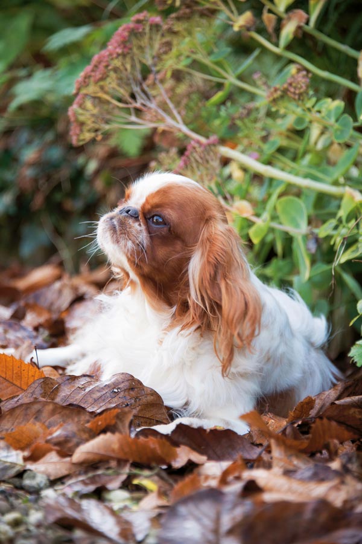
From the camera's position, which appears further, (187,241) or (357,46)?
(357,46)

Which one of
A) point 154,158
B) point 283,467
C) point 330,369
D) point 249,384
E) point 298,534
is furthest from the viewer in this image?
point 154,158

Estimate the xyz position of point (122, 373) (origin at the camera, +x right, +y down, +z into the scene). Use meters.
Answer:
(-0.22, 0.39, 2.34)

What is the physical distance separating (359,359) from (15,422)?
1.27 metres

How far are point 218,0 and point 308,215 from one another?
3.96 ft

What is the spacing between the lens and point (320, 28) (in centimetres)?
373

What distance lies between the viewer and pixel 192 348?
257 centimetres

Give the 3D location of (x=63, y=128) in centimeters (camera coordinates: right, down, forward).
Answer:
(-109, -132, 563)

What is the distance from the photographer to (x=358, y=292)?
3.12m

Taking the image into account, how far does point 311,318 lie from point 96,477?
1613 mm

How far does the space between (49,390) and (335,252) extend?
1.88 m

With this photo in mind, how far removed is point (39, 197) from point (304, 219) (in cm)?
343

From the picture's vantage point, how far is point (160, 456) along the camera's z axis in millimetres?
1801

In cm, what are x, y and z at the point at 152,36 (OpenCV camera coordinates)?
(-16, -129, 334)

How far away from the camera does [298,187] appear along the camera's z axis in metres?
3.64

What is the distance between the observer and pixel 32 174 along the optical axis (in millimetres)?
5992

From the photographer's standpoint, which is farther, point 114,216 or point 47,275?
point 47,275

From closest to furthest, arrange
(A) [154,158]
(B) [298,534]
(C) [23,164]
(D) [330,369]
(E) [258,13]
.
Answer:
(B) [298,534]
(D) [330,369]
(E) [258,13]
(A) [154,158]
(C) [23,164]

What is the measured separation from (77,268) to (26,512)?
461cm

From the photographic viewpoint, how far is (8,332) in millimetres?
3455

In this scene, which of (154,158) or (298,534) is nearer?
(298,534)

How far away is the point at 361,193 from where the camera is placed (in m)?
3.07

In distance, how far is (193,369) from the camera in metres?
2.56
